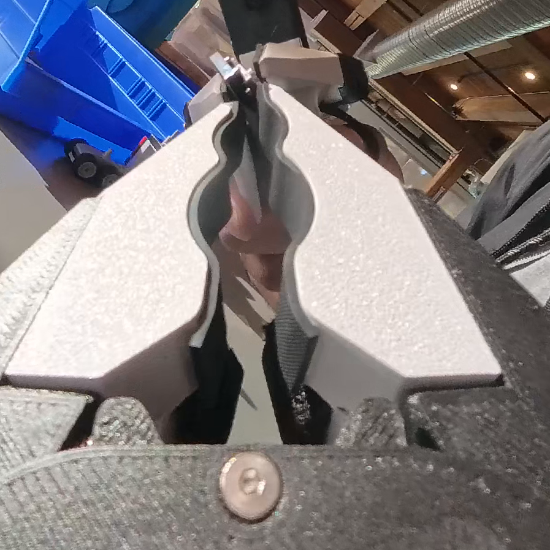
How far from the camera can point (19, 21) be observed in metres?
0.33

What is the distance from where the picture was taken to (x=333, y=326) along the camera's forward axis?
7.5 centimetres

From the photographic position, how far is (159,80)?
1.713 ft

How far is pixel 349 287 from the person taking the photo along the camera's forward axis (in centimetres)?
8.0

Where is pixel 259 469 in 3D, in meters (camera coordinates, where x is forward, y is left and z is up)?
(0.059, 0.002, -0.019)

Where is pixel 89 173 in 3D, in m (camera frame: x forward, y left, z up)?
(0.384, 0.151, 0.084)

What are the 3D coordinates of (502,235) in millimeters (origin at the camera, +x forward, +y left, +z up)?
(335, -148, 30)

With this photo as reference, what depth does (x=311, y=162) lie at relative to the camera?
0.10 meters

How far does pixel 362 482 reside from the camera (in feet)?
0.19

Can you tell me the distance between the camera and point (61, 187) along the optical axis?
346mm

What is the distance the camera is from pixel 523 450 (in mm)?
65

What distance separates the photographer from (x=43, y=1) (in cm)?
31.1
